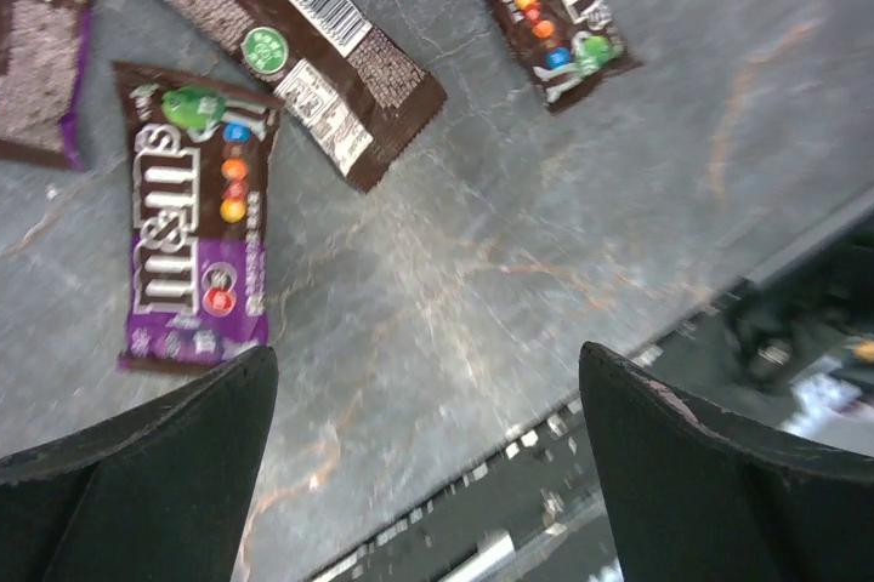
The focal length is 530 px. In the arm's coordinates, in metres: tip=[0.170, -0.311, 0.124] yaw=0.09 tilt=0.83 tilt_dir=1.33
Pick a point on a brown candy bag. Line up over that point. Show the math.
Brown candy bag: at (565, 39)
Where the gripper would land: (350, 309)
Gap right in the picture ≈ 0.091 m
Gap up in the picture ≈ 0.120 m
Picture right, in the arm's axes = (cos(yaw), sin(yaw)) = (cos(0.09), sin(0.09)) = (0.996, 0.090)
Picture up, in the arm's axes = (-sin(yaw), cos(yaw)) = (-0.090, 0.996)
Move = gap right × picture right + gap up × picture up = 0.091 × (0.996, 0.090) + 0.120 × (-0.090, 0.996) = (0.080, 0.128) m
Goal = tip + move = (0.170, -0.311) + (0.080, 0.128) = (0.250, -0.183) m
Length of the move = √(0.080² + 0.128²) = 0.151 m
Lined up already (within 0.02 m)? 0.151 ≥ 0.02, so no
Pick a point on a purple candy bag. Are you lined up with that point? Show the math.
Purple candy bag: at (199, 120)
Where the gripper would land: (350, 309)
Gap right in the picture ≈ -0.061 m
Gap up in the picture ≈ 0.079 m
Picture right, in the arm's axes = (cos(yaw), sin(yaw)) = (cos(0.09), sin(0.09)) = (0.996, 0.090)
Picture up, in the arm's axes = (-sin(yaw), cos(yaw)) = (-0.090, 0.996)
Move = gap right × picture right + gap up × picture up = -0.061 × (0.996, 0.090) + 0.079 × (-0.090, 0.996) = (-0.068, 0.073) m
Goal = tip + move = (0.170, -0.311) + (-0.068, 0.073) = (0.102, -0.238) m
Length of the move = √((-0.068)² + 0.073²) = 0.100 m
Lined up (within 0.02 m)? 0.100 ≥ 0.02, so no
